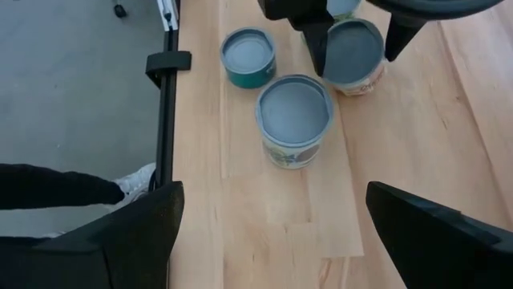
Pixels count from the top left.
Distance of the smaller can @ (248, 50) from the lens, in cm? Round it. roughly 30 centimetres
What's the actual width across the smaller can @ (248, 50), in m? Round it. roughly 0.06 metres
